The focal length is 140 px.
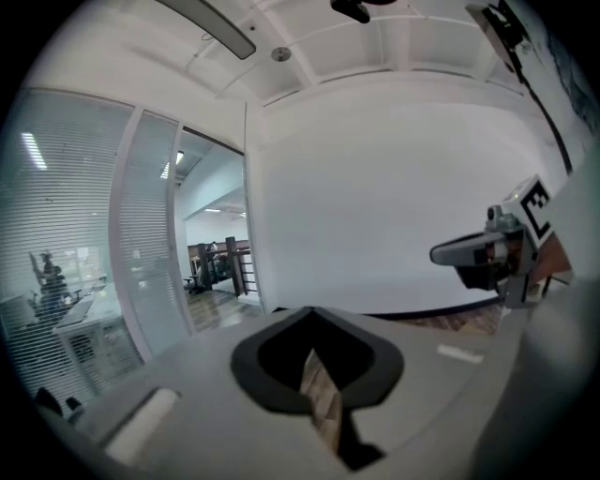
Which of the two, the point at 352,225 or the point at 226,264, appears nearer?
the point at 352,225

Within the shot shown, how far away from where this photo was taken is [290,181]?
1634mm

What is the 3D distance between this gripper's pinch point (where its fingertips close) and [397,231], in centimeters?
141.7

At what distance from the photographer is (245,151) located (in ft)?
5.083

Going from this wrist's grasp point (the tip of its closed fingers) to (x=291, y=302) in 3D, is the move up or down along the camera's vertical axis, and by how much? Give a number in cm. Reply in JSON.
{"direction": "down", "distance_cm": 79.3}

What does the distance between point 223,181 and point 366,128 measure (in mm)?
2571

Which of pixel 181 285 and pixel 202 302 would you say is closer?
pixel 181 285

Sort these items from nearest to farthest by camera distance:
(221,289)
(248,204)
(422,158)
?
(422,158) → (248,204) → (221,289)

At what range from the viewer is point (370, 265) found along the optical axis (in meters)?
1.336

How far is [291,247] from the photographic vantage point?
1.676 meters

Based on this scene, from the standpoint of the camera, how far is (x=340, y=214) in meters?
1.426

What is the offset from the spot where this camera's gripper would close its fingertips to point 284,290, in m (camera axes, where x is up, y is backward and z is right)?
(-0.635, -1.646, -0.278)

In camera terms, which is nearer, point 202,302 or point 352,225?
point 352,225

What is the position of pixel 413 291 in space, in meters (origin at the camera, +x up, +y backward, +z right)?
(-0.544, -1.167, 1.091)

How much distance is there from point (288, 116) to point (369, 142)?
1201 mm

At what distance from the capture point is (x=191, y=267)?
11.163 ft

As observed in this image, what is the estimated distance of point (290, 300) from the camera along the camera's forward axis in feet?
5.682

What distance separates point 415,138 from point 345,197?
39.54 inches

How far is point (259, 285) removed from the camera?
1581mm

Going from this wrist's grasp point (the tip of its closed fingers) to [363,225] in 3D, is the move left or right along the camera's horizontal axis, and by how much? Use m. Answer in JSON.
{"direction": "right", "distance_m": 0.568}

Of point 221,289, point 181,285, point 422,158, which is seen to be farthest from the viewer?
point 221,289

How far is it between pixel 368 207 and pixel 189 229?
4.605m

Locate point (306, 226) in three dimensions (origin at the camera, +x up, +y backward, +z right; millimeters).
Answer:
(123, -1585, 9)

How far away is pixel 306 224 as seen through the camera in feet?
5.197

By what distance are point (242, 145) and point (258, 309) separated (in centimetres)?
231.9

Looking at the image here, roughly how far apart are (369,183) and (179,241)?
4670mm

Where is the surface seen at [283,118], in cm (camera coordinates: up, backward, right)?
(168.7, -164.7, -30.9)
